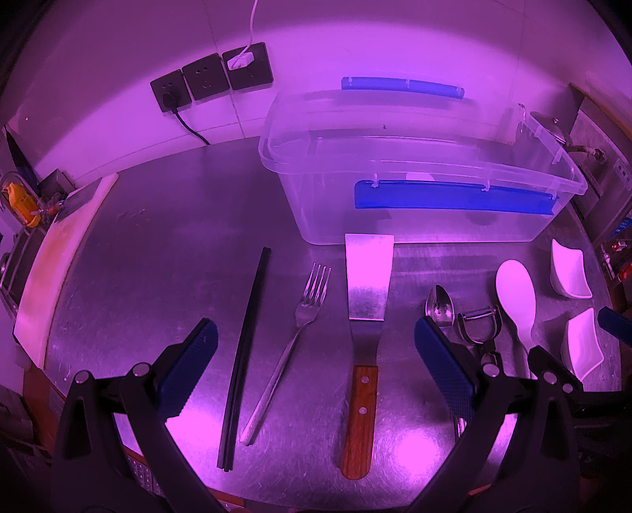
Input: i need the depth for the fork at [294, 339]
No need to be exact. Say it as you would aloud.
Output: Twenty-six centimetres.
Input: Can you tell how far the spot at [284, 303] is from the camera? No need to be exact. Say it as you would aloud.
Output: Twenty-nine centimetres.
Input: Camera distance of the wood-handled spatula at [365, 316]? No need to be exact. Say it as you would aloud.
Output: Twenty-six centimetres.
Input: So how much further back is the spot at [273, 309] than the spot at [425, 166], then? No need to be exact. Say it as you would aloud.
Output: Eleven centimetres.
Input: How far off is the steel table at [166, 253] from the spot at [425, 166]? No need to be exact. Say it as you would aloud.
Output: Thirty-seven centimetres.
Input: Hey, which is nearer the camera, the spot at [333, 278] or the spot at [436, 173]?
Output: The spot at [436, 173].
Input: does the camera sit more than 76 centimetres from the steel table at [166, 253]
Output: No.
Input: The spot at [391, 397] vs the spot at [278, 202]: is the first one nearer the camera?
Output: Yes.
